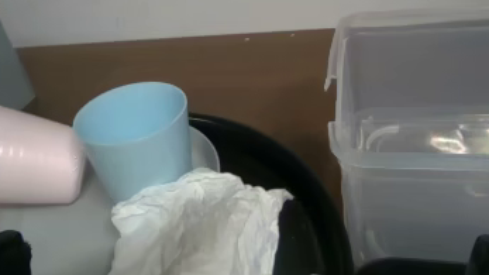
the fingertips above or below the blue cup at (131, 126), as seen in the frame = below
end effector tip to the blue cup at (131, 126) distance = 26.6 centimeters
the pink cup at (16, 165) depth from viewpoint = 30.8 centimeters
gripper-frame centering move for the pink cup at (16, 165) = 15.6 centimeters to the left / 10.4 centimeters down
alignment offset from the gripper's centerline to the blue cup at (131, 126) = 8.7 centimeters to the left / 9.8 centimeters down
